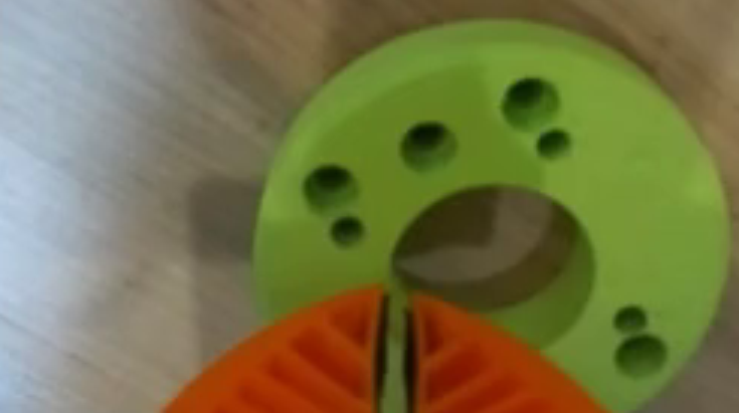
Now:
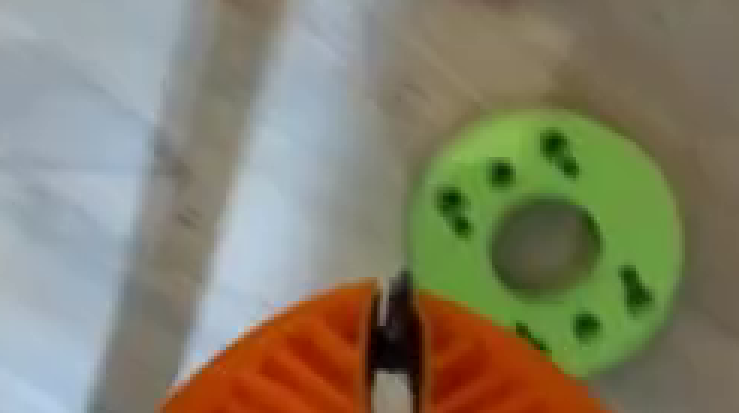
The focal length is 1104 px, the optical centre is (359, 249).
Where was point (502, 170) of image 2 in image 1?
[429, 135]
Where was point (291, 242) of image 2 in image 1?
[41, 223]
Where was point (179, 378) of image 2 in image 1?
out of view
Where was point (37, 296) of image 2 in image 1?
out of view
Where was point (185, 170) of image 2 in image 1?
out of view
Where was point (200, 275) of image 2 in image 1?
out of view
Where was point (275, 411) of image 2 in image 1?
on the gripper
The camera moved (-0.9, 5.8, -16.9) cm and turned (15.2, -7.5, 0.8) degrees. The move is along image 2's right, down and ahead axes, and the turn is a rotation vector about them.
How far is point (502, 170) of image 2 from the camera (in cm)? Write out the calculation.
Match in image 1: (429, 135)
Lens distortion: small
With the camera's turn undone = (429, 135) rotated by (-15.2, 7.5, -0.8) degrees = (579, 429)
Disparity in y = 429 - 170 = 259 px
Pixels from centre = 429 - 249 = 180 px
Depth = (focal length * move down - pixels from centre * move ahead) / disparity = (1104 * 5.8 - 180 * (-16.9)) / 259 = (6403.2 - (-3042)) / 259 = 9445.2 / 259 = 36.5 cm
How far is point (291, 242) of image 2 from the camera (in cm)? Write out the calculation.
Match in image 1: (41, 223)
Lens distortion: small
With the camera's turn undone = (41, 223) rotated by (-15.2, 7.5, -0.8) degrees = (188, 522)
Disparity in y = 522 - 242 = 280 px
Pixels from centre = 522 - 249 = 273 px
Depth = (focal length * move down - pixels from centre * move ahead) / disparity = (1104 * 5.8 - 273 * (-16.9)) / 280 = (6403.2 - (-4613.7)) / 280 = 11016.9 / 280 = 39.3 cm
